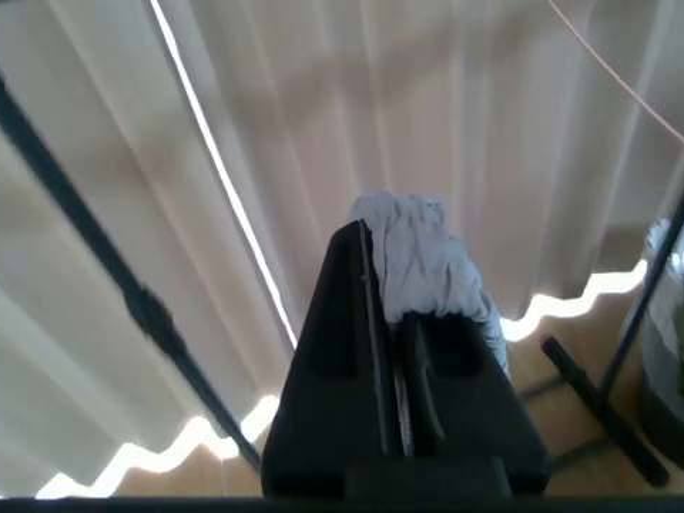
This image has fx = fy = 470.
Judge whether the spot at pixel 16,44 lies more than 240 mm away from the camera. Answer yes or no.

yes

Is it the spot at pixel 525,376 or the spot at pixel 61,69 that's farther from the camera? Reply in plain English.

the spot at pixel 525,376

Need depth of the spot at pixel 425,156 from the camera. Reply in plain English.

The camera is 863 mm from the spot at pixel 425,156.

So how far is the spot at pixel 61,69 from the spot at pixel 555,111? Reply in plain English.

Around 818 mm.

Which is nearest the camera out of the spot at pixel 555,111 and the spot at pixel 177,384? Reply in plain English.

The spot at pixel 555,111 is closer.

How far does the camera sit from the spot at pixel 220,371? Reply in plain English.

1065 mm.

